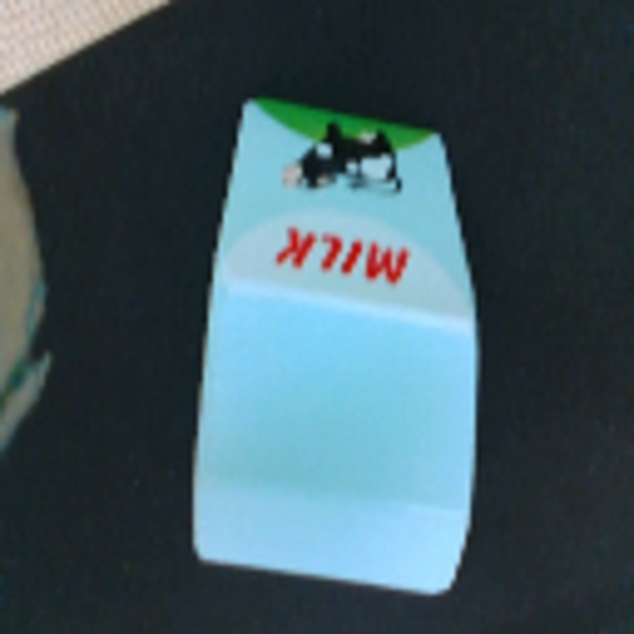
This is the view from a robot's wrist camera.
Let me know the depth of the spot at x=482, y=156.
Around 5.5 inches.

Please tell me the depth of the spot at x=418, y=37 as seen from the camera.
Around 5.1 inches.

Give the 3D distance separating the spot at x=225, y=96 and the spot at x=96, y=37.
Around 1.1 inches.

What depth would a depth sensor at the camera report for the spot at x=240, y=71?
Around 5.1 inches.

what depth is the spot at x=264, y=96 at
Around 5.2 inches.

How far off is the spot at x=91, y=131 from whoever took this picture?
Around 5.2 inches.

